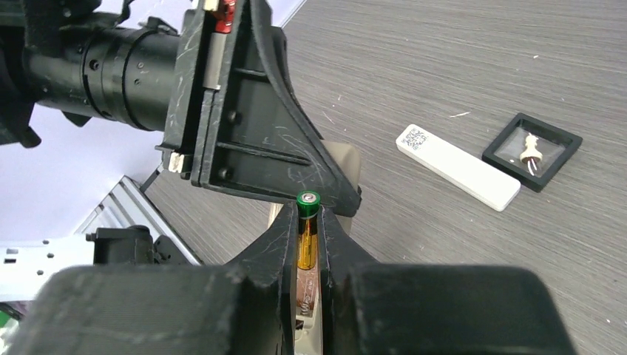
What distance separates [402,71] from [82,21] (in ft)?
1.385

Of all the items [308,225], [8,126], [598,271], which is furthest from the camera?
[598,271]

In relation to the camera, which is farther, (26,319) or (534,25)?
(534,25)

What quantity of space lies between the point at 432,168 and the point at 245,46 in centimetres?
30.0

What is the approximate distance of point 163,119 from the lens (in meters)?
0.178

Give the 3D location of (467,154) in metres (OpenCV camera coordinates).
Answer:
(0.178, -0.028, 0.372)

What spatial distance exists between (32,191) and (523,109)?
2.573ft

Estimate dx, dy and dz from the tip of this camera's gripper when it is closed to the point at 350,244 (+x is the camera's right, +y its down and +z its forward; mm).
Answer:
(14, 3, -51)

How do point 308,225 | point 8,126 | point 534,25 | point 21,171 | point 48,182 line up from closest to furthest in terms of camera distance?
point 308,225 < point 8,126 < point 534,25 < point 21,171 < point 48,182

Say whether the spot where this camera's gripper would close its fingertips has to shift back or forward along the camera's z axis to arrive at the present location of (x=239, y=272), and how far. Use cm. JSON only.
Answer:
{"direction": "back", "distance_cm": 10.7}

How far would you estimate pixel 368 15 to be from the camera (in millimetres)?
586

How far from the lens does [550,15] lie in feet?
1.430

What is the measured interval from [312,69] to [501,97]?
312 millimetres

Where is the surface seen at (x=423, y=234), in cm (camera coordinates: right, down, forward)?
(12.6, 6.5, 37.3)

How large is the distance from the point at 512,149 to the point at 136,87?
0.377 meters

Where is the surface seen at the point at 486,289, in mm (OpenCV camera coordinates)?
(18, 12, 33)

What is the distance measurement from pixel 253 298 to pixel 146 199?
2.095 ft

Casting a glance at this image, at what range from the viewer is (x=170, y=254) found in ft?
1.645

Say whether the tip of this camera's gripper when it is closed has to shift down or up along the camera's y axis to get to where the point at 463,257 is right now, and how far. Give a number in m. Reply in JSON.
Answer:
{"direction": "down", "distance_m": 0.068}

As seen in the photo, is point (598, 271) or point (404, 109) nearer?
point (598, 271)

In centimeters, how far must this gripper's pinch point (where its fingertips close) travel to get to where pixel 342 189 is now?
3.0

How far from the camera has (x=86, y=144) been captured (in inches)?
23.08

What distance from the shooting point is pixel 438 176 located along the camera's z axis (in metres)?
0.396

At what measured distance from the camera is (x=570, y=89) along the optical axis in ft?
1.243

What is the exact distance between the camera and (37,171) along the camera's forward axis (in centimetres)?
55.2

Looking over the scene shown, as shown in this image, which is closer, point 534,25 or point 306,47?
point 534,25

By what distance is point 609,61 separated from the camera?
376mm
